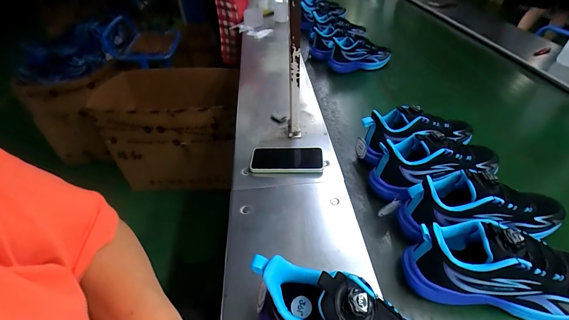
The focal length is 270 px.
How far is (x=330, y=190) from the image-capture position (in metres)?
0.553

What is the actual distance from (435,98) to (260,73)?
2.579 ft

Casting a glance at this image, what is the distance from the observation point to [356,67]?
959 millimetres

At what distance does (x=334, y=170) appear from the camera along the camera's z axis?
61.0 centimetres

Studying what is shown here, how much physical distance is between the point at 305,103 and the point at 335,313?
0.614 meters

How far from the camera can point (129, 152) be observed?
4.482 ft

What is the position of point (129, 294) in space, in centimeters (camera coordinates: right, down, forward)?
(-13.5, 11.7, 23.8)

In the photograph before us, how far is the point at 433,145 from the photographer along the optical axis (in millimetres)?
491

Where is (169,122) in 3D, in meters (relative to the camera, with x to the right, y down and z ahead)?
(-0.512, -0.168, 1.219)

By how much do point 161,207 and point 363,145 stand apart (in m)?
1.061

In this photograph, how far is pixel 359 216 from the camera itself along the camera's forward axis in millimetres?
524

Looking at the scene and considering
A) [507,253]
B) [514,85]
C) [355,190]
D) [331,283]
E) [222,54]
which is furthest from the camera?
[222,54]

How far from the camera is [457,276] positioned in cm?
36.8

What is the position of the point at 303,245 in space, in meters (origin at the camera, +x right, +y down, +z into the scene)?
(0.032, 0.148, 0.471)

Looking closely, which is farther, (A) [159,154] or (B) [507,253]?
(A) [159,154]

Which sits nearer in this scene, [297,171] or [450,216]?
[450,216]

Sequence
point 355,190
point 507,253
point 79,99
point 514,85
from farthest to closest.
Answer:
point 79,99 > point 514,85 > point 355,190 > point 507,253

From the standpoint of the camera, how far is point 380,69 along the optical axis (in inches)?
39.61

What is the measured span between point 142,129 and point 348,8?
158.3cm

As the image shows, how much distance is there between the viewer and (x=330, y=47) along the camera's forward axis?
3.258ft

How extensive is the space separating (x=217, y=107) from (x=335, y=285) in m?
1.015

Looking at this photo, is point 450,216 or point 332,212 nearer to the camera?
point 450,216

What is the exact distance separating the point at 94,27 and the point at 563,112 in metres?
2.412
